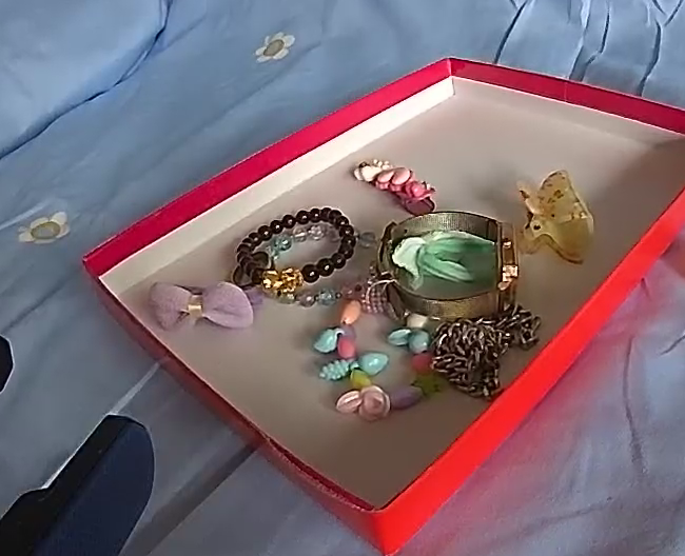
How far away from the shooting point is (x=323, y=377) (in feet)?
0.836

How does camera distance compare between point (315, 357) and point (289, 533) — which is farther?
point (315, 357)

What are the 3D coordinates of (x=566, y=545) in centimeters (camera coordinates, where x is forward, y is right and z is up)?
(16.9, 6.2, -7.9)

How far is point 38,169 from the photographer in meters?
0.589

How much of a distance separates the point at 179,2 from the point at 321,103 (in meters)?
0.387

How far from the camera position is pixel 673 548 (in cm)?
15.4

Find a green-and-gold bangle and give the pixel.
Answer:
(453, 264)

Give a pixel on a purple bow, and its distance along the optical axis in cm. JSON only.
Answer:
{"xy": [199, 303], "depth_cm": 27.9}

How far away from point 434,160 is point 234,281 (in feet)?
0.472

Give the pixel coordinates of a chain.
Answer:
(489, 349)

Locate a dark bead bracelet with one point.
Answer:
[298,247]

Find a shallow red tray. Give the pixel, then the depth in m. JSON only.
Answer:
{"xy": [617, 271], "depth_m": 0.231}

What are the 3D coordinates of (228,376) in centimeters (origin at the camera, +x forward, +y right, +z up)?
(26.6, -4.8, -4.1)

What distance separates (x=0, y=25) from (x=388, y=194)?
604 mm

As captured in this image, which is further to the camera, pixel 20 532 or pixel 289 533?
pixel 289 533

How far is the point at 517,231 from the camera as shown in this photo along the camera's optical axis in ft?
1.003

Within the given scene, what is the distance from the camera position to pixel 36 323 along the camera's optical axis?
0.341 metres

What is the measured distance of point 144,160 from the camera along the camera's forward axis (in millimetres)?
526

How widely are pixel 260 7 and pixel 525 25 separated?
32.7 cm

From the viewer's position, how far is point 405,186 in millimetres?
338

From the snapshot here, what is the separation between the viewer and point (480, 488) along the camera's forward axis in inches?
7.77

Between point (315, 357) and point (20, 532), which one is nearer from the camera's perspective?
point (20, 532)
